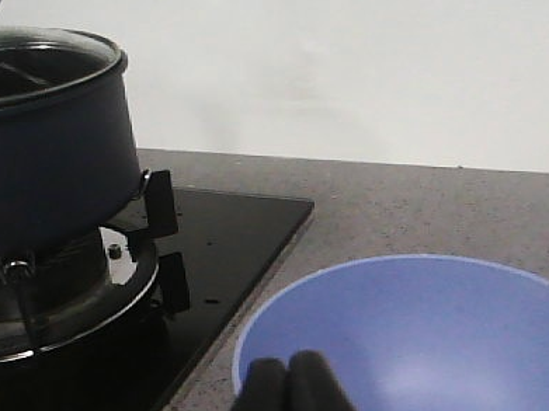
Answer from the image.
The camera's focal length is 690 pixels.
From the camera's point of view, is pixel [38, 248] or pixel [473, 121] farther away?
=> Pixel [473, 121]
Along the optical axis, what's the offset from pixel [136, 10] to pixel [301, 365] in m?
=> -0.559 m
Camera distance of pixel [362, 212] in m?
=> 0.545 m
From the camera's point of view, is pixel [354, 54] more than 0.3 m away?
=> Yes
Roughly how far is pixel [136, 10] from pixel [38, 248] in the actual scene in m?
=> 0.350 m
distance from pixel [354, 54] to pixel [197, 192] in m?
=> 0.185 m
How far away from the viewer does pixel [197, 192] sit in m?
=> 0.593 m
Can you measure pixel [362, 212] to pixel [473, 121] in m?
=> 0.140 m
